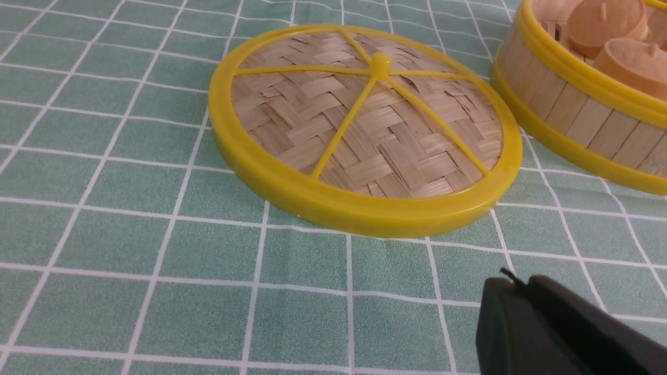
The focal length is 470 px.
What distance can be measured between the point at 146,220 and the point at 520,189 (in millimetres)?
230

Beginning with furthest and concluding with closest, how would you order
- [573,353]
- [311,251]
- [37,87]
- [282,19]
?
[282,19]
[37,87]
[311,251]
[573,353]

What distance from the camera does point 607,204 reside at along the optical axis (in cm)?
31.7

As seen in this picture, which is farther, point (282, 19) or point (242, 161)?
point (282, 19)

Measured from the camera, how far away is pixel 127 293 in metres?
0.21

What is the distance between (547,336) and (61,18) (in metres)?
0.40

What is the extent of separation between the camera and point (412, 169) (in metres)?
0.27

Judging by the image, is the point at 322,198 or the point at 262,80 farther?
the point at 262,80

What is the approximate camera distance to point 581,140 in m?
0.33

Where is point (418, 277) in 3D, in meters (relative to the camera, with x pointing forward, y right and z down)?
(0.245, 0.042, 0.044)

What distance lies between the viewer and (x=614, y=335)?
9.0 centimetres

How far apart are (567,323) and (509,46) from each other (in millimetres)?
322

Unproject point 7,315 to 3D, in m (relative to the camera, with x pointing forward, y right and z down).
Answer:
(0.192, -0.134, 0.050)

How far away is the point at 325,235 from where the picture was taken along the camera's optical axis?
0.25 meters

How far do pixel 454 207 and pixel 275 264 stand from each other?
0.339ft

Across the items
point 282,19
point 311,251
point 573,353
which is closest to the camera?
point 573,353

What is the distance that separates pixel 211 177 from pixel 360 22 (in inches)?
9.58

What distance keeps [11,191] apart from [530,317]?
246 millimetres

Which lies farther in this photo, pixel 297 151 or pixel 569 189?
pixel 569 189

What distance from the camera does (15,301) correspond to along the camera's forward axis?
0.20 metres

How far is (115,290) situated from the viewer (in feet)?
0.68

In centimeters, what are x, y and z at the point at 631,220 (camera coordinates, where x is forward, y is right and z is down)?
(31.0, 19.3, 1.8)

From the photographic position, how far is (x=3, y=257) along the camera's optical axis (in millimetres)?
209
